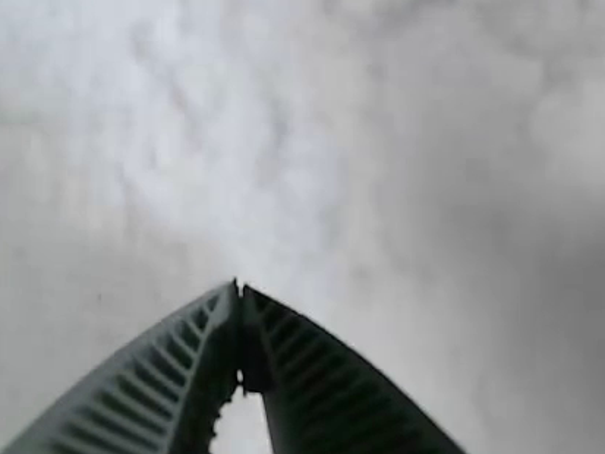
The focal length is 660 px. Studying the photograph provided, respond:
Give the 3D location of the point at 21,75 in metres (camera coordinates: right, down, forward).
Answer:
(-0.090, -0.048, 0.207)

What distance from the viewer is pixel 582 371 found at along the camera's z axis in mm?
167

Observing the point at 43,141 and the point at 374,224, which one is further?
the point at 43,141

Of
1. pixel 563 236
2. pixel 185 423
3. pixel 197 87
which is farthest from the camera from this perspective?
pixel 197 87

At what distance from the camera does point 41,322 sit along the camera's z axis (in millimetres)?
195

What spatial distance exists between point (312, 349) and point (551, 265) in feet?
0.278

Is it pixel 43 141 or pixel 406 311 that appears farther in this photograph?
pixel 43 141

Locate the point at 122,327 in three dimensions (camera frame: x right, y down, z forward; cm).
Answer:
(-5.2, 2.9, 19.0)

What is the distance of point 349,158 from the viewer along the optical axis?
0.183 meters

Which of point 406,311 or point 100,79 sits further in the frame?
point 100,79

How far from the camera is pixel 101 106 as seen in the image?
200mm

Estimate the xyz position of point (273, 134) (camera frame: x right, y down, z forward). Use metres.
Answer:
(-0.008, -0.027, 0.188)

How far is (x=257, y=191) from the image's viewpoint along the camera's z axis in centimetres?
18.8

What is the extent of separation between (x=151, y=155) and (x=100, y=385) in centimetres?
10.7

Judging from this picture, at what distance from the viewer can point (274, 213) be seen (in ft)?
0.610

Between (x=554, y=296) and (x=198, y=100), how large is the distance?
0.111 metres

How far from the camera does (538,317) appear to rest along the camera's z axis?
17.0cm

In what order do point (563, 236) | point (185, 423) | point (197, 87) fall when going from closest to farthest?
point (185, 423), point (563, 236), point (197, 87)

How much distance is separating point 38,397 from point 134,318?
0.036 meters

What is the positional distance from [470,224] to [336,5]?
7.4 cm

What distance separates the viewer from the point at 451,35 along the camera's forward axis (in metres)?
0.182

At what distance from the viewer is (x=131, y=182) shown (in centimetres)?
19.5
